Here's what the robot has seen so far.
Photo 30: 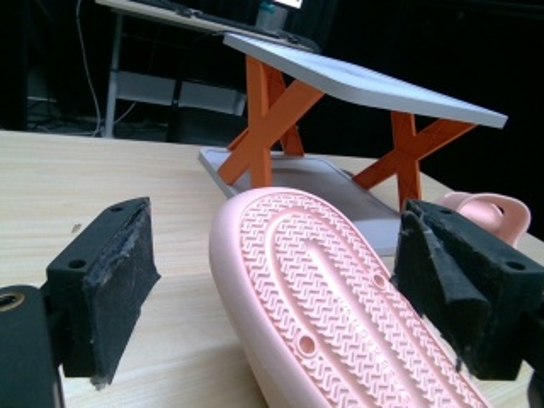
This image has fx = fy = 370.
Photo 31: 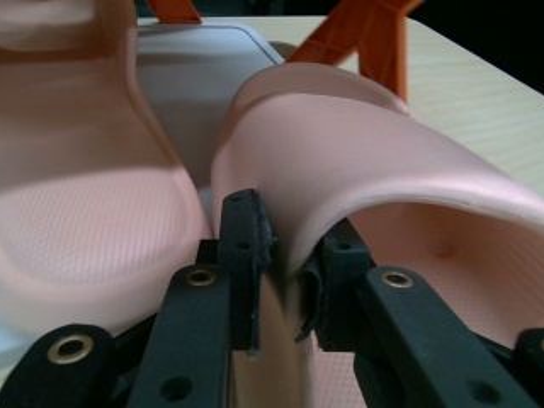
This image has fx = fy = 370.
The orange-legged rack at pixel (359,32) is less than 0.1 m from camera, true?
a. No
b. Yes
a.
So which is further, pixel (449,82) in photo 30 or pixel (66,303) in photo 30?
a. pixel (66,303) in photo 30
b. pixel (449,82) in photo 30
b.
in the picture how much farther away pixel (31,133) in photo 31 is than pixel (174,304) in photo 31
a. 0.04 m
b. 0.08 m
b.
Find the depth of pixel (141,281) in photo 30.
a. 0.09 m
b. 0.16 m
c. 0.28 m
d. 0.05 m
a.
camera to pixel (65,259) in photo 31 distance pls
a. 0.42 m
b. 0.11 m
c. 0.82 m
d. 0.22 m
b.
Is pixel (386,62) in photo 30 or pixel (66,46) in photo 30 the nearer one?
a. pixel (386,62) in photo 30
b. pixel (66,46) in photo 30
a.
